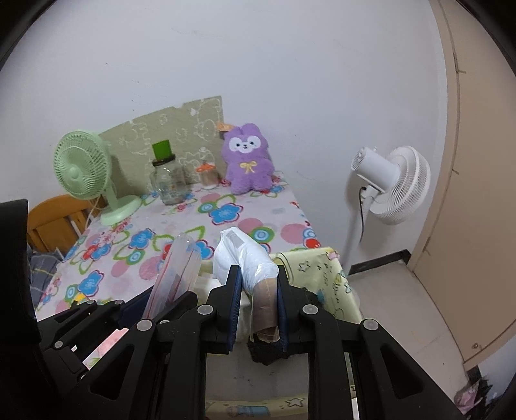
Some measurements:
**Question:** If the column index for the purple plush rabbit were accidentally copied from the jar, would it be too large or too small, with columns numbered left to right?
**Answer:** too small

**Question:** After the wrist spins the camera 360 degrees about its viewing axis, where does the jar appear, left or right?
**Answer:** left

